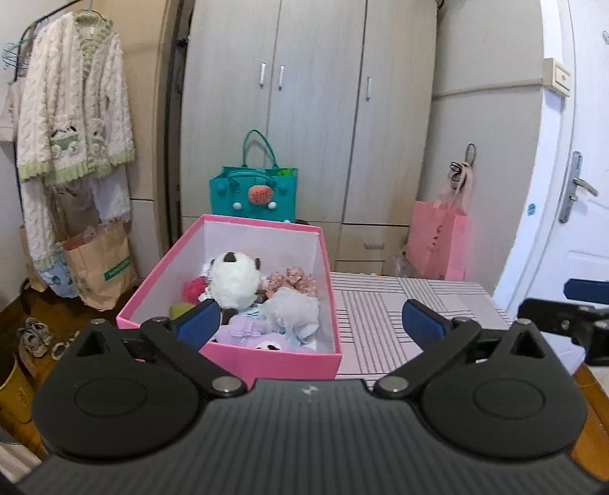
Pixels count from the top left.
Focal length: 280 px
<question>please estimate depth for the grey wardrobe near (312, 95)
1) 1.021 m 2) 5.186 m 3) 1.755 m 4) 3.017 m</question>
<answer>1</answer>
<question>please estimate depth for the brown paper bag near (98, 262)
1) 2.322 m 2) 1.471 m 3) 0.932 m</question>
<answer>3</answer>
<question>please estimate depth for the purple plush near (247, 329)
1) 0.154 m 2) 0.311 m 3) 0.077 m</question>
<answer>2</answer>
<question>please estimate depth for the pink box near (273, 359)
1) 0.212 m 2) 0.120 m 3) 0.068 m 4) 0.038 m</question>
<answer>1</answer>
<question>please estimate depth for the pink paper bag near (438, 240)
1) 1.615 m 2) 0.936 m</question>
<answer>2</answer>
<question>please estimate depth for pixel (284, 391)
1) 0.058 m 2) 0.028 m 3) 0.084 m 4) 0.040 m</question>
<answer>1</answer>
